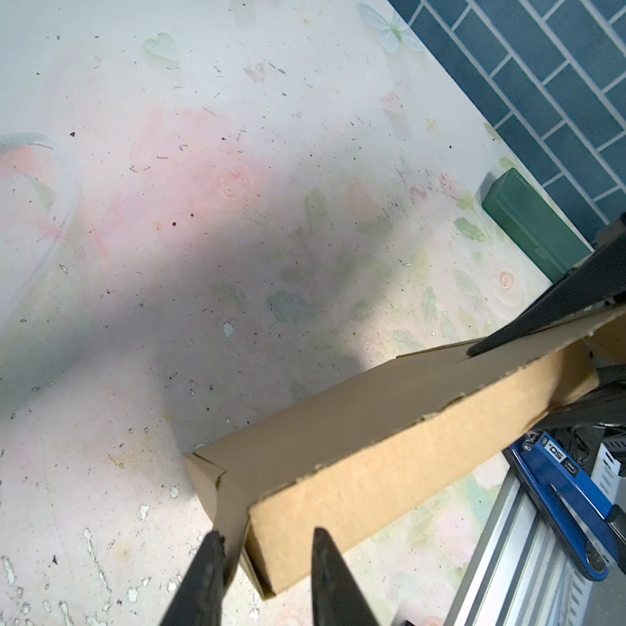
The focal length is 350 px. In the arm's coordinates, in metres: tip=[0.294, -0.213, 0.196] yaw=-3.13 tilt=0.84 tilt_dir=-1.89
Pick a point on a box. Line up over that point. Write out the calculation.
Box: at (349, 457)
Where the gripper would land: (250, 539)
Gap right in the image ≈ 0.041 m
Gap up in the image ≈ 0.021 m
Image right, in the arm's axes = (cos(yaw), sin(yaw)) = (cos(-3.13), sin(-3.13)) = (-1.000, -0.012)
Image up, in the arm's axes = (-sin(yaw), cos(yaw)) = (0.012, -1.000)
Move = gap right * image right + gap up * image up = 0.041 * (-1.000, -0.012) + 0.021 * (0.012, -1.000) = (-0.041, -0.021) m
Goal = tip + move = (0.294, -0.213) + (-0.041, -0.021) = (0.253, -0.234) m
Distance to move = sqrt((-0.041)^2 + (-0.021)^2) = 0.046 m
Lined up to begin with (within 0.02 m)? 0.046 >= 0.02, so no
